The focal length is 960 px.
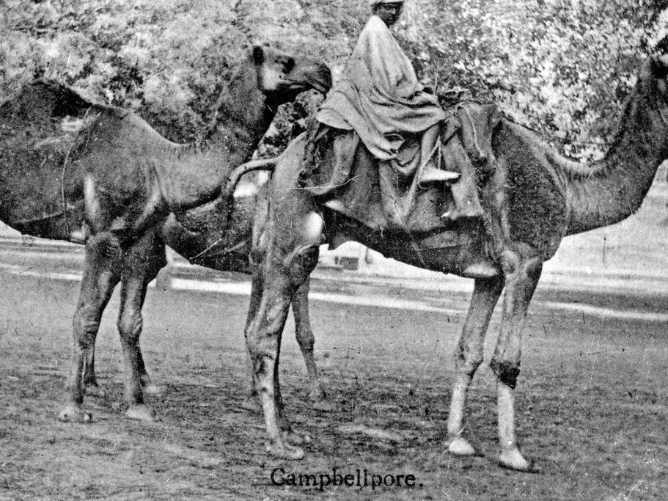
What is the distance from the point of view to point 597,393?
575cm

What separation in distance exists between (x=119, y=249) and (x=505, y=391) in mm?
2438

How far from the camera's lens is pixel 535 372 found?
5695 millimetres

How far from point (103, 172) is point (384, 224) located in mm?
1728

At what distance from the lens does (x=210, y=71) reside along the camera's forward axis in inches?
232

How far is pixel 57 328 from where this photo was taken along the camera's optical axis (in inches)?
232

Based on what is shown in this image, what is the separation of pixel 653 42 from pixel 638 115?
0.52 meters

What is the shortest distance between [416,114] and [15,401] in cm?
295

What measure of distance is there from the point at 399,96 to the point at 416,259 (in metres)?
0.96

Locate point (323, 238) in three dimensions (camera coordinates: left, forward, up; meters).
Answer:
(0.06, 5.67, 0.07)

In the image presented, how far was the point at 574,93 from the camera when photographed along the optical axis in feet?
19.1

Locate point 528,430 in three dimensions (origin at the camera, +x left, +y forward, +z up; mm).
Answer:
(-1142, 5655, -1059)

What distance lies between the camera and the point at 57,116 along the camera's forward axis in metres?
5.93

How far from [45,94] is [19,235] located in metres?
0.88

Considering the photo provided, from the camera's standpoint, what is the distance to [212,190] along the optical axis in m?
5.69

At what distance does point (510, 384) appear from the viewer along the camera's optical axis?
18.0 feet

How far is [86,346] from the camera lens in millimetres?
5740

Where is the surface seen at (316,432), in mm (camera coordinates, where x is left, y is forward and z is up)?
(104, 5732, -1078)
